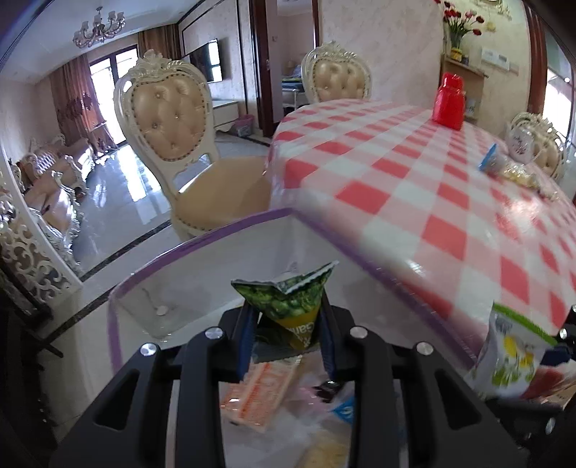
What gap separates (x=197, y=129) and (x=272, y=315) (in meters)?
1.052

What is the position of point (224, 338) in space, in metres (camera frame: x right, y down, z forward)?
(-0.024, 0.039, 0.076)

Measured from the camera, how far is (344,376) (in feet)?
0.216

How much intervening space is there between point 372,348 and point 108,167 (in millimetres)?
4247

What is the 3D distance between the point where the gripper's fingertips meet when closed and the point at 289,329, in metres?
0.036

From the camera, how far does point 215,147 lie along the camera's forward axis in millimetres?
1055

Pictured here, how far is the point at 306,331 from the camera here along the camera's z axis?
9.6cm

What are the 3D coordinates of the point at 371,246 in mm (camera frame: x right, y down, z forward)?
(82, 9, 206)

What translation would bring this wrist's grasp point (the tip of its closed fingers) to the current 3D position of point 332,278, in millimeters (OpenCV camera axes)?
(57, 18, 141)

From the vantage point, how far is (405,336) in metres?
0.189

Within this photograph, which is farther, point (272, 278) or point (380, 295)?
point (272, 278)

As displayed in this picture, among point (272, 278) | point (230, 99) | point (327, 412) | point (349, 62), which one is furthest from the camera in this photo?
point (230, 99)

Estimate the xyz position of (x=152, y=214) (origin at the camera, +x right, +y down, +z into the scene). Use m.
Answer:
(-1.140, -0.194, 1.628)

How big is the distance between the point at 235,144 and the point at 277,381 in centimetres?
277.5

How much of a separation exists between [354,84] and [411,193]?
1355mm

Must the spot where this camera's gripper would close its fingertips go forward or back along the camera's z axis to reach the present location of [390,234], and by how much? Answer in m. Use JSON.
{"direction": "forward", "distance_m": 0.081}

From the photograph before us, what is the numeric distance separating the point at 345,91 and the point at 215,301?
4.761ft

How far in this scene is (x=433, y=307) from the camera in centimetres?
15.6

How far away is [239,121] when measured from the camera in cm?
267.9

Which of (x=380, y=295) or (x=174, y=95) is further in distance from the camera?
(x=174, y=95)

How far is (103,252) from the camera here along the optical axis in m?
1.301

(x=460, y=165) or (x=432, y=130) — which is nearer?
(x=460, y=165)

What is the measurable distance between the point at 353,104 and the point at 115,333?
0.968 metres

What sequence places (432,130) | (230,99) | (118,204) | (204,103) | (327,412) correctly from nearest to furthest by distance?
(327,412)
(432,130)
(204,103)
(118,204)
(230,99)

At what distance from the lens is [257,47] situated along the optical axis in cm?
185.7

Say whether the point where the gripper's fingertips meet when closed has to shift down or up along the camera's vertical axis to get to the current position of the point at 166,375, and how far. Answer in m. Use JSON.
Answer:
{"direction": "down", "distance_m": 0.019}

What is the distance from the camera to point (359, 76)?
1.165 metres
